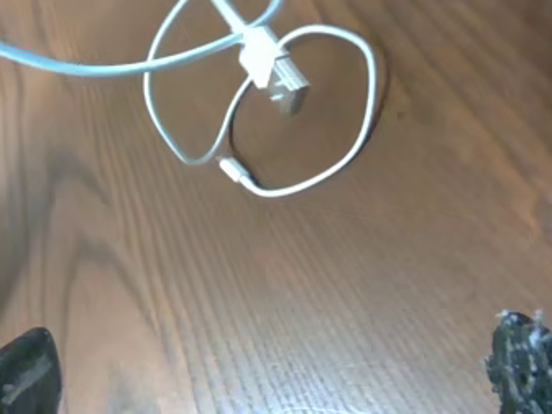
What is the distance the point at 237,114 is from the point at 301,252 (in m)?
0.110

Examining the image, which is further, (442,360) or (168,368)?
(168,368)

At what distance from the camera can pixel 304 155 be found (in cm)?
29.5

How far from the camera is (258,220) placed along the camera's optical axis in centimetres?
29.4

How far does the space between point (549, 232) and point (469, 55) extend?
0.101m

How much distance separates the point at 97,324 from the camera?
32.6cm

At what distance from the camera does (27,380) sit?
89 mm

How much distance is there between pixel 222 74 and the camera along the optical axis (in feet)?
1.177

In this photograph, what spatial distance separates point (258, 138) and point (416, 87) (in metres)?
0.096

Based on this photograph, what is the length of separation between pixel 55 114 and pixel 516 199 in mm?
380

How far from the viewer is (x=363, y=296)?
0.246m

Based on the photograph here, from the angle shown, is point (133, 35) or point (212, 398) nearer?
point (212, 398)

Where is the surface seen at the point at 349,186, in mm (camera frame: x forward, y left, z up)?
(273, -37, 11)

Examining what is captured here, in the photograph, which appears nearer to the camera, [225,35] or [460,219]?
[460,219]

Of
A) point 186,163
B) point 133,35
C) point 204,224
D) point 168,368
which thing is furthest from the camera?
point 133,35

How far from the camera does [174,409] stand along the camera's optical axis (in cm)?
27.4

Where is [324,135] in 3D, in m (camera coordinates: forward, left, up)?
(0.294, -0.027, 0.040)

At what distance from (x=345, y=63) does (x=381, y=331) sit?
155 mm

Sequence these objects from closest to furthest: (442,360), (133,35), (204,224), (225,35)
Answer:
(442,360) < (204,224) < (225,35) < (133,35)

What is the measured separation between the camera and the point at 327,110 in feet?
0.984

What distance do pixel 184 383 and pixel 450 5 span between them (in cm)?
24.5

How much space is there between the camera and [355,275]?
25.2 centimetres

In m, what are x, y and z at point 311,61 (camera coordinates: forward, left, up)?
(0.320, -0.021, 0.088)
